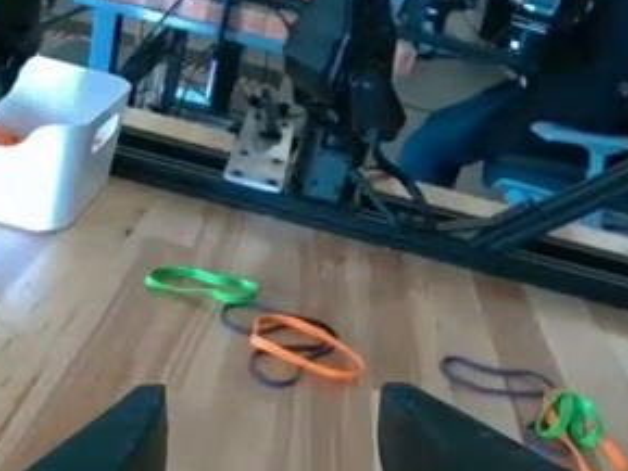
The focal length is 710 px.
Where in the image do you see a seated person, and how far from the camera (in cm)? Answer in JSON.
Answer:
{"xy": [605, 51], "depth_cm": 175.4}

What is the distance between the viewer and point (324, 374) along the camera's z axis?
0.407 metres

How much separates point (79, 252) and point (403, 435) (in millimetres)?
399

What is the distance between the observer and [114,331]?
0.391 m

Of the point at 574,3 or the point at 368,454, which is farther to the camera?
the point at 574,3

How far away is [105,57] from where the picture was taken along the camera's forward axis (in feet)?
5.283

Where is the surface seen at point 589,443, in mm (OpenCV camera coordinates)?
(155, 119, 413)

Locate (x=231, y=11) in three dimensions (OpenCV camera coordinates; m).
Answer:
(-0.187, -0.491, 1.586)

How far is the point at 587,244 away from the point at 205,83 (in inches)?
82.78

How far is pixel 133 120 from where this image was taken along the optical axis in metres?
0.686

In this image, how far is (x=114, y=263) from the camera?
0.458 metres

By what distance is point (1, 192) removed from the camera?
447 millimetres

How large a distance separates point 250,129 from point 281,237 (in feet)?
0.589

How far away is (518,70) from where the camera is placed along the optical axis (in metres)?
1.886

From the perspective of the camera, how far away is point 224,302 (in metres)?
0.450

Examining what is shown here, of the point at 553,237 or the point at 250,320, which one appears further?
the point at 553,237

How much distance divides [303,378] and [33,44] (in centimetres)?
27.0

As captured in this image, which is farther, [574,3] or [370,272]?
[574,3]
